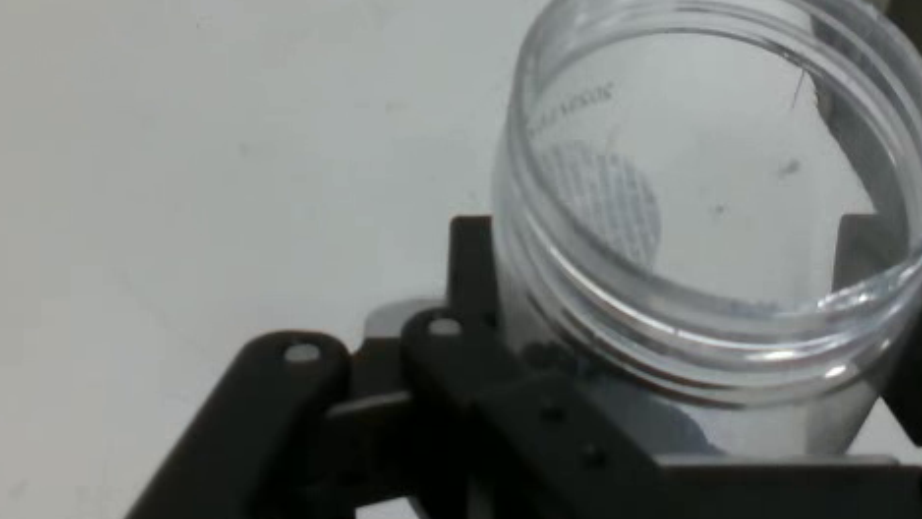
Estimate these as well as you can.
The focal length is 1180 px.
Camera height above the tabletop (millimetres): 498
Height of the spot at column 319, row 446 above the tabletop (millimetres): 375
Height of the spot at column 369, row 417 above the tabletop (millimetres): 374
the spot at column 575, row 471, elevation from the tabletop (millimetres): 400
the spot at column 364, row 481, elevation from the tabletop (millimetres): 366
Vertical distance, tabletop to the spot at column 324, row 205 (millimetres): 0
